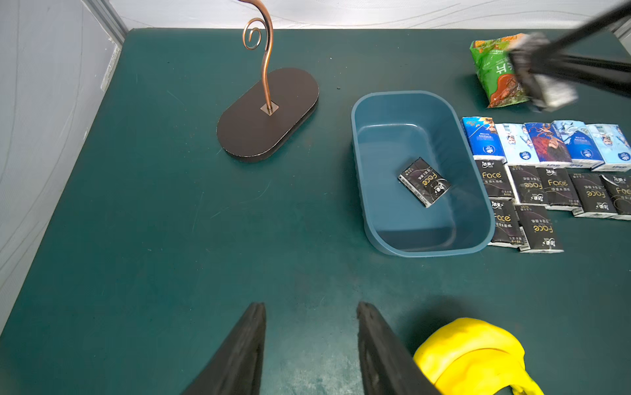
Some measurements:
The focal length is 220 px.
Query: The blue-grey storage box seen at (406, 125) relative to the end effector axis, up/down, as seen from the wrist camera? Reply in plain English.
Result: To line the gripper up with the blue-grey storage box in its own frame, it must move 8 millimeters up.
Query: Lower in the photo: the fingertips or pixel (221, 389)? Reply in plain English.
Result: In the photo, pixel (221, 389) appears lower than the fingertips.
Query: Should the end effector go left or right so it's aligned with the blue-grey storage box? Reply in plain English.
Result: Measured against the claw, the blue-grey storage box lies right.
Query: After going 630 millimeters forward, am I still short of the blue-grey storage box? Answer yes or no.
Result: no
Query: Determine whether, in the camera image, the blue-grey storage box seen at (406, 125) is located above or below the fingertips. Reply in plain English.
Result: The blue-grey storage box seen at (406, 125) appears above the fingertips in the camera image.
